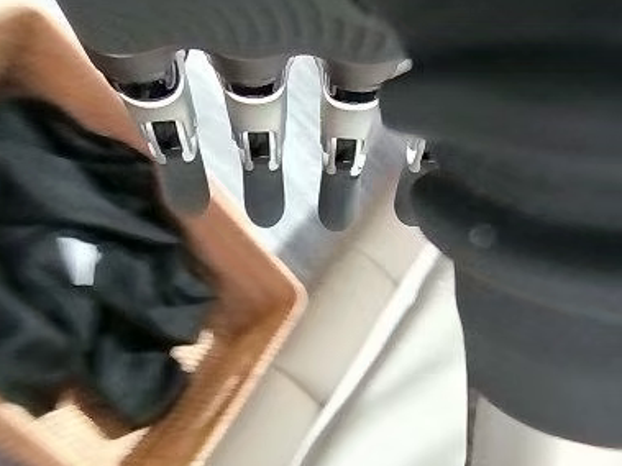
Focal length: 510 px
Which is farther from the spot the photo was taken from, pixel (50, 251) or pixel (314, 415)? pixel (314, 415)
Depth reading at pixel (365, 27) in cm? 7.8
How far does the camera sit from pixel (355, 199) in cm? 17.9
